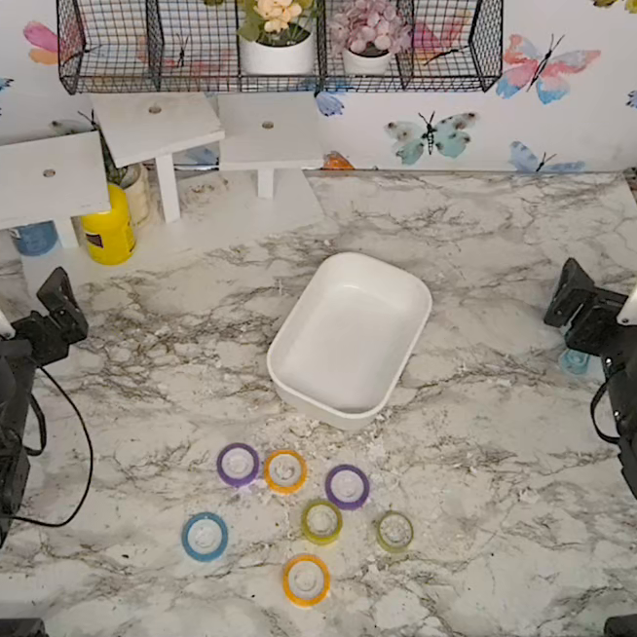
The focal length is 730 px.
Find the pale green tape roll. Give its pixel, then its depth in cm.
(394, 529), 86.4 cm
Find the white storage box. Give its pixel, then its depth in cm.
(346, 349), 102.4 cm
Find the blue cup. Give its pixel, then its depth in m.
(39, 239), 1.077 m
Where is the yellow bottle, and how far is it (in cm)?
(108, 238), 104.0 cm
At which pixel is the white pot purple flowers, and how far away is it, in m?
(370, 28), 0.889 m
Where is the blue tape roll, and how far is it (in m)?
(187, 546), 0.850 m
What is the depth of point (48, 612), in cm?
81.4
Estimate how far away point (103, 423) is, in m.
0.95
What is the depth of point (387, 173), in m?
1.27
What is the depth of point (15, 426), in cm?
65.9
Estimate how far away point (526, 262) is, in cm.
112.4
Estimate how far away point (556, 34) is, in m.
1.08
